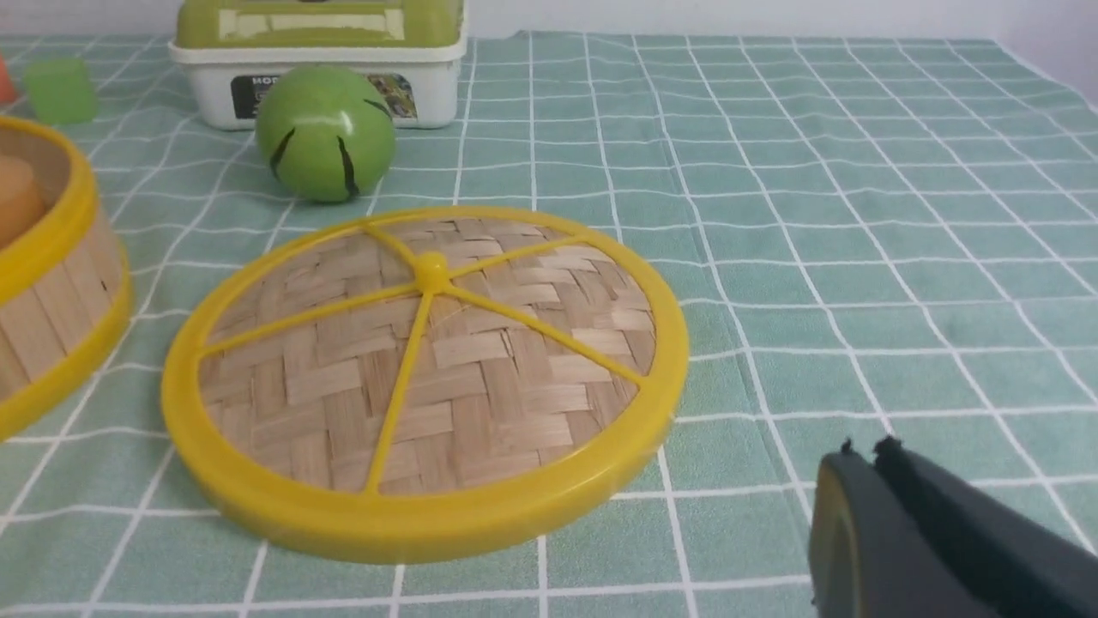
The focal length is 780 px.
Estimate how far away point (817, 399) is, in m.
0.335
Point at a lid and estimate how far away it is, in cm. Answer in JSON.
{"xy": [424, 378], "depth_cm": 29.9}
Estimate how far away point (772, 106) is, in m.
0.596
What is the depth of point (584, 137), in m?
0.549
